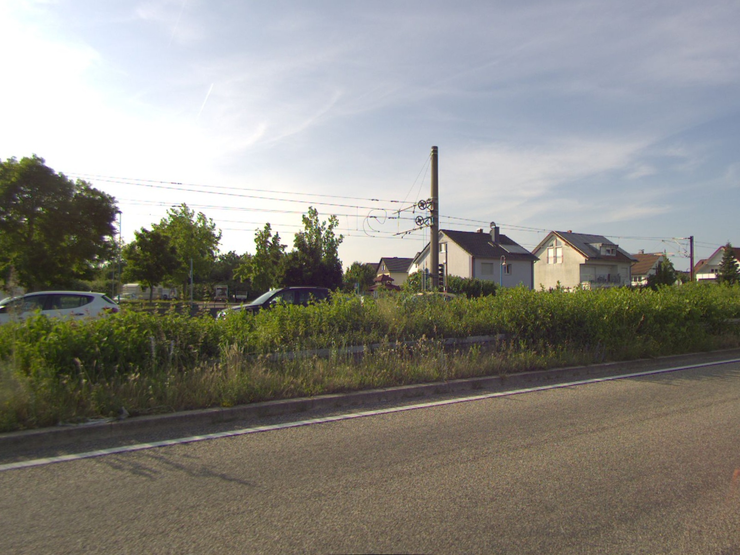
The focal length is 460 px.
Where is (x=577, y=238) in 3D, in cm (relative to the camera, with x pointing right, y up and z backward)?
(3020, 548, -6533)

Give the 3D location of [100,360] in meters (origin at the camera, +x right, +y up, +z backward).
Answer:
(-3.05, -0.90, -5.25)

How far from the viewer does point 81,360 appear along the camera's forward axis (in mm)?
5107

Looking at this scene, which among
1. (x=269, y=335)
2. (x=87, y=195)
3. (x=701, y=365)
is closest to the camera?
(x=269, y=335)

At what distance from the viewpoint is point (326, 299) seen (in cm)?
858

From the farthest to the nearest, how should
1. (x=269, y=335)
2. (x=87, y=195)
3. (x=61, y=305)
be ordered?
(x=87, y=195), (x=61, y=305), (x=269, y=335)

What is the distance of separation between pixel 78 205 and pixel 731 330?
31277mm

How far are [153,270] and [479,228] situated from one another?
131ft

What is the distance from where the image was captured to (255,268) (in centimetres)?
5365

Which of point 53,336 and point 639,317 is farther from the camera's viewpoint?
point 639,317

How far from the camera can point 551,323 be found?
27.4 feet

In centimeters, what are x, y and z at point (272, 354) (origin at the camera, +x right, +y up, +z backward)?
(-134, -102, -629)

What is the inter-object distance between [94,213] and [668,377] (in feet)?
99.3

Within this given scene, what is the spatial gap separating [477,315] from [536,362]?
127 cm

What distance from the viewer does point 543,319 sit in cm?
827

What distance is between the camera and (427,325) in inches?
298

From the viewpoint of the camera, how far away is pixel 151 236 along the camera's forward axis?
3849cm

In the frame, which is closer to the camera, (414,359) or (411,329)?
(414,359)

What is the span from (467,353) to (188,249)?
50477mm

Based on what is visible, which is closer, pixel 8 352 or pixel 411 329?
pixel 8 352

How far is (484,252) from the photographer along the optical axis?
53108mm

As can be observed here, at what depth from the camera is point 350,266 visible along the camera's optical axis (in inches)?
2956

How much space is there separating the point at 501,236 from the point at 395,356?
56.3m
